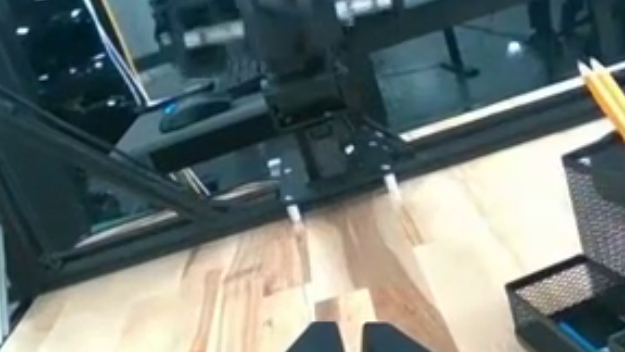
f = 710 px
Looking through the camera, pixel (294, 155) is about 81.7 cm away.
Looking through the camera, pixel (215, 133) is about 119.6 cm away.
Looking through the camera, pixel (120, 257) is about 78.1 cm away.
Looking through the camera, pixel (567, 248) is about 50.9 cm away.
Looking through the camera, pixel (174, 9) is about 58.2 cm away.
